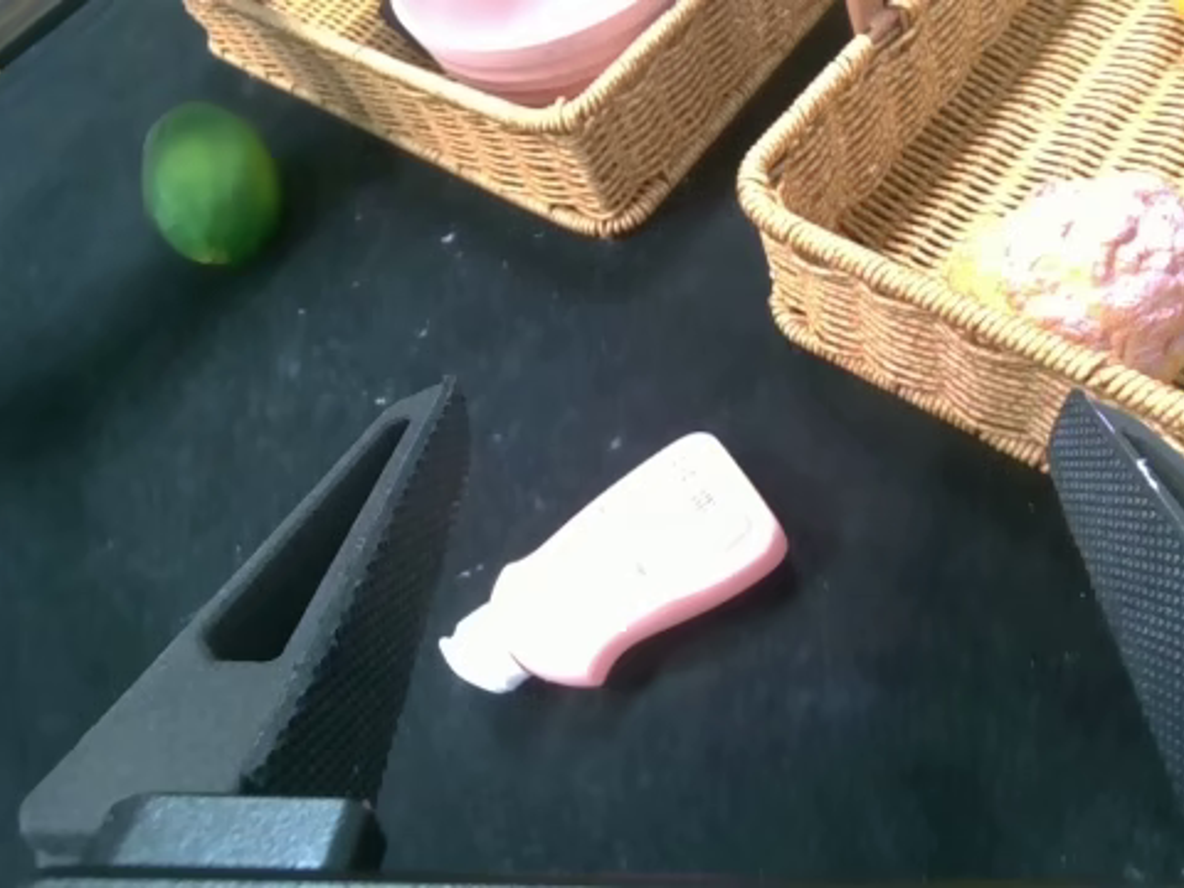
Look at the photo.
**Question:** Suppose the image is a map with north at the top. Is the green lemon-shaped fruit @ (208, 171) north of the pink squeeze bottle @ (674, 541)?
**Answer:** yes

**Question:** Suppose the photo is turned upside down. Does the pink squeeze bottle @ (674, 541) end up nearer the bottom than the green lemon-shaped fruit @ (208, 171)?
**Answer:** no

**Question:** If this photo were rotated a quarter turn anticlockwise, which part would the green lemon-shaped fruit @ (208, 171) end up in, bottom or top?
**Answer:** bottom

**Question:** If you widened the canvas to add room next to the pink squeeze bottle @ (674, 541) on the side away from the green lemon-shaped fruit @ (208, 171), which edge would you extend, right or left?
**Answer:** right

